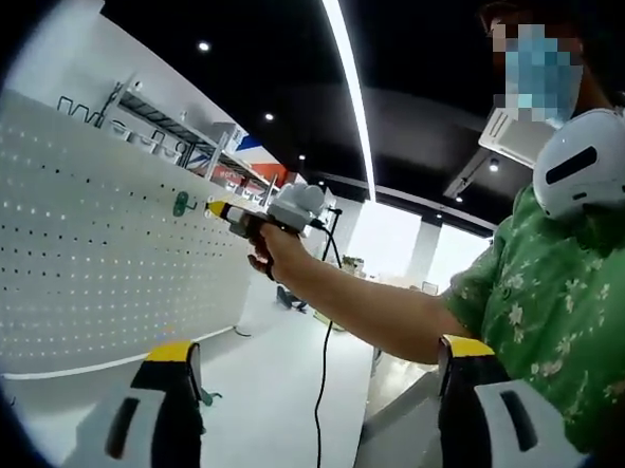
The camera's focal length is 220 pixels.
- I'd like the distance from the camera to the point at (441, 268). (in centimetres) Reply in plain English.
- The point at (441, 268) sits 523.5 cm from the camera.
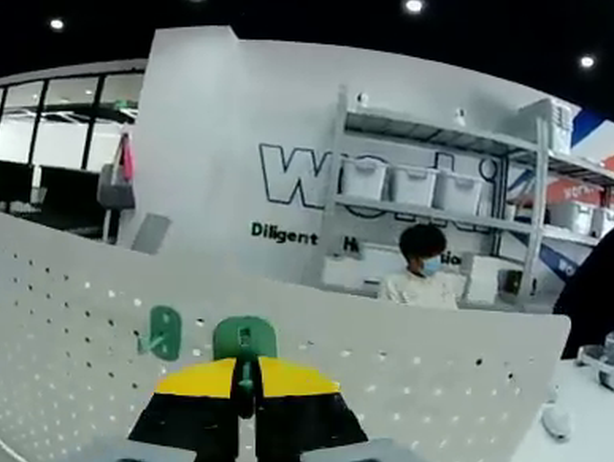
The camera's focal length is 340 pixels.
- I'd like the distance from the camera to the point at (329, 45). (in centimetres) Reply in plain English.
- The point at (329, 45) sits 253.0 cm from the camera.
